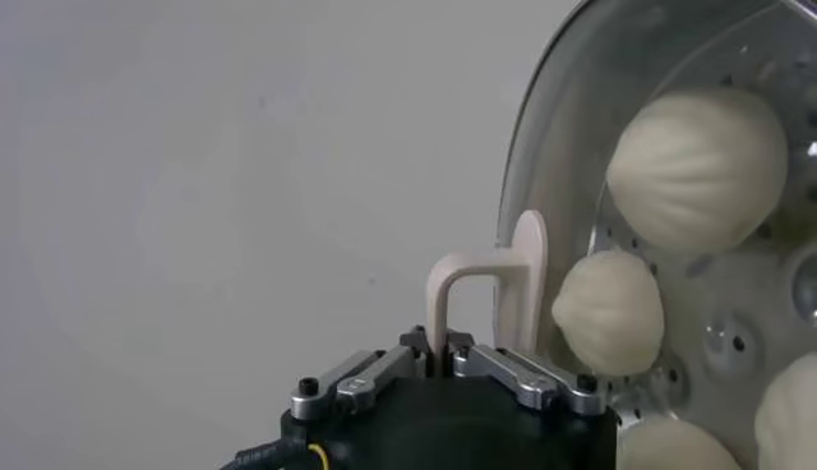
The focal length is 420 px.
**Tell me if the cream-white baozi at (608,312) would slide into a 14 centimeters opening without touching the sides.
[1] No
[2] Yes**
[2]

